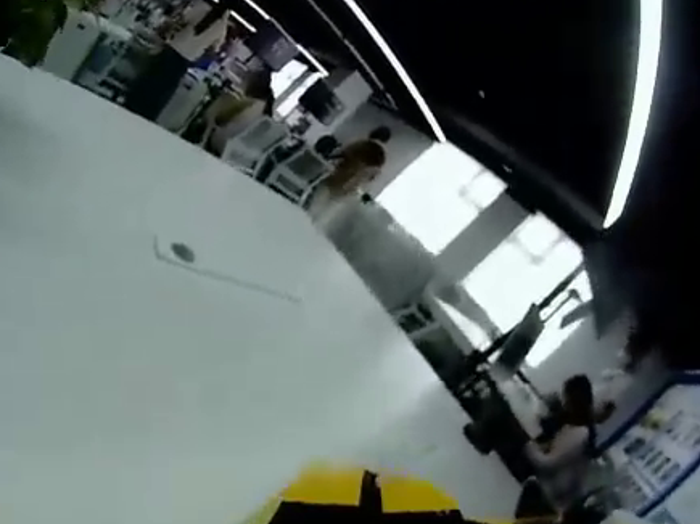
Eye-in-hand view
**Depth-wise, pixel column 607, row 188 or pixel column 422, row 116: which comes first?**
pixel column 607, row 188

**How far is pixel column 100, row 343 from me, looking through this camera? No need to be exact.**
0.2 m

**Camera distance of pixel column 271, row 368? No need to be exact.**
0.4 m

